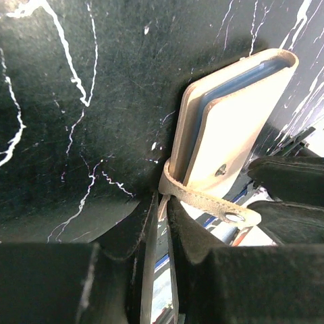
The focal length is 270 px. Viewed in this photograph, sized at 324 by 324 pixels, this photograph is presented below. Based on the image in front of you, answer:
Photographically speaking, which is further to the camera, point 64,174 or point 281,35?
point 281,35

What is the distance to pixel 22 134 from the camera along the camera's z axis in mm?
67

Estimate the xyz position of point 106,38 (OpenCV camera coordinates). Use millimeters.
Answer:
(-14, -31, 66)

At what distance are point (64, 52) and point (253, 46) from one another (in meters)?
0.098

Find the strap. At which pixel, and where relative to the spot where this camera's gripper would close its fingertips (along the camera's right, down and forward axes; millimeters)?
(200, 200), offset (19, -1, -20)

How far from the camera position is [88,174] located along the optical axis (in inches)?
3.80

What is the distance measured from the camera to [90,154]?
0.295 feet

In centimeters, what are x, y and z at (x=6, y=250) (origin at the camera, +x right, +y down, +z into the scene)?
(-2.0, 1.1, 3.3)

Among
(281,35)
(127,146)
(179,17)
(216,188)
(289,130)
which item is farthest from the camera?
(289,130)

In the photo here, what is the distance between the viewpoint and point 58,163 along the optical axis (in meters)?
0.082

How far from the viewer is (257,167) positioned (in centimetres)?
15.0

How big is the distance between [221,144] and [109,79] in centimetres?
6.9

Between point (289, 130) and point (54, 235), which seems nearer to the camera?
point (54, 235)

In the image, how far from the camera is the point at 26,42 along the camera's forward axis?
0.054m

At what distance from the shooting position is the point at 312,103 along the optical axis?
346 mm

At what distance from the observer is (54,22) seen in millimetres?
55

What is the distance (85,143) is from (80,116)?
0.46 inches

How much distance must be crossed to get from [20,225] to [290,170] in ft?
0.433
